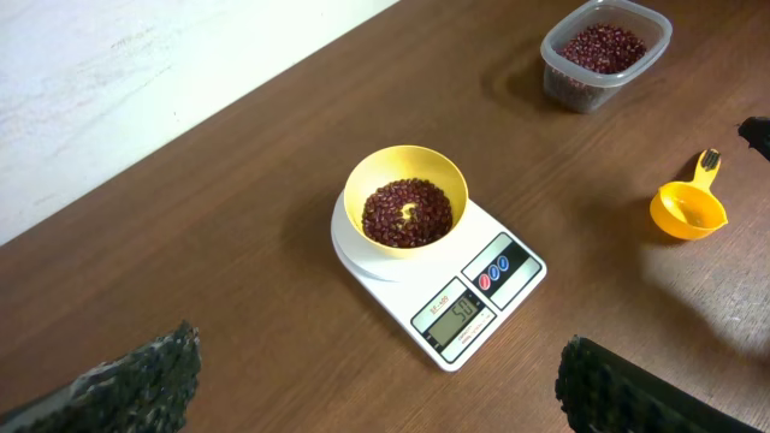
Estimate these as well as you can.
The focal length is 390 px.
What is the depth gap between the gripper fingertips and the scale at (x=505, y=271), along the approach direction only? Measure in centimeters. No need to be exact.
27

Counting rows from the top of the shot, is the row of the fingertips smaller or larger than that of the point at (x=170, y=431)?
Smaller

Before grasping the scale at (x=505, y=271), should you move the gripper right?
Yes

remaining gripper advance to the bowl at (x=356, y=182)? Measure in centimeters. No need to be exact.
30

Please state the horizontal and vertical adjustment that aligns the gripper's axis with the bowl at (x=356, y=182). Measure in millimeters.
left 30, down 71

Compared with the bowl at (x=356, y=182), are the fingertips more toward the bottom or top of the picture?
Bottom

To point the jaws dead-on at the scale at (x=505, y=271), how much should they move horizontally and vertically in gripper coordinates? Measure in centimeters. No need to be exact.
right 12, down 15

